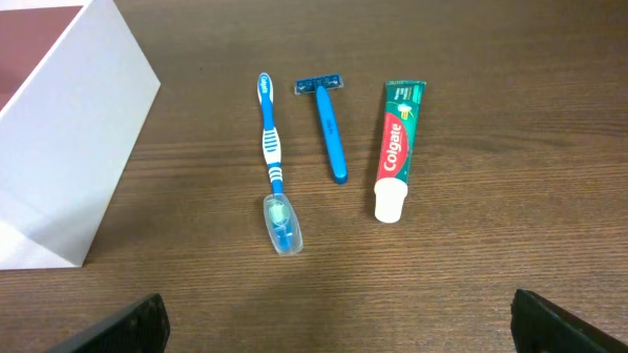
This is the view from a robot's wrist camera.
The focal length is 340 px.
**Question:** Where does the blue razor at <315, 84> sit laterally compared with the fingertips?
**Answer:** left 1.4 cm

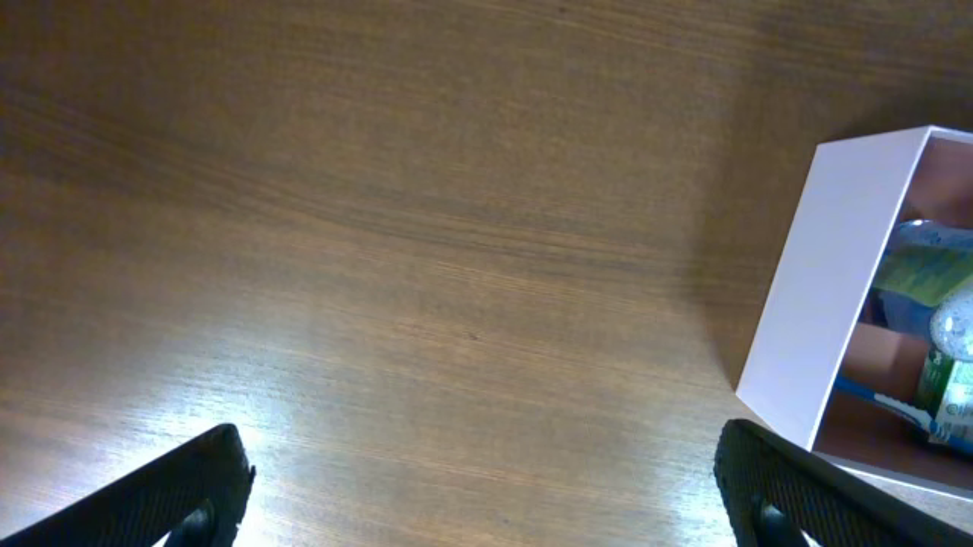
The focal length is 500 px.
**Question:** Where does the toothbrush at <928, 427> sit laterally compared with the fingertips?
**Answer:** right 31.0 cm

